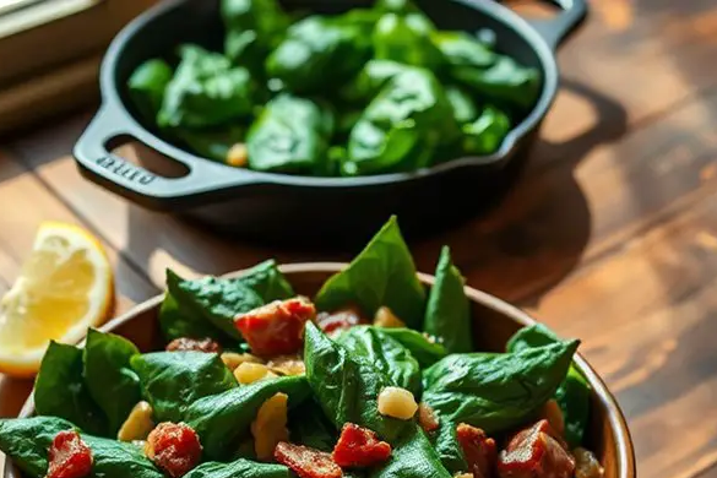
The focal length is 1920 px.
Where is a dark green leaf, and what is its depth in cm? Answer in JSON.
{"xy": [108, 473], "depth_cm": 58.0}
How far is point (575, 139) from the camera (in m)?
0.865
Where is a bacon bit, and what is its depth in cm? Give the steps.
Pixel: (275, 326)
Edges: (244, 337), (315, 311)
Span in pixels = sqrt((315 - 244)^2 + (337 - 311)^2) = 76 px
Real span: about 2.4 cm
Depth = focal length * real span / span in pixels = 1920 * 2.4 / 76 = 60.6 cm
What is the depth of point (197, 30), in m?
0.841
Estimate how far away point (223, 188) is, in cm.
72.2
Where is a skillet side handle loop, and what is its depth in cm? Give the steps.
Pixel: (140, 175)
Edges: (77, 140), (250, 182)
Span in pixels = sqrt((250 - 77)^2 + (182 - 140)^2) = 178 px
Real span: about 6.7 cm
Depth = focal length * real span / span in pixels = 1920 * 6.7 / 178 = 72.3 cm
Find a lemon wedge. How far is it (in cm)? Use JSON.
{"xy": [49, 299], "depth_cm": 71.7}
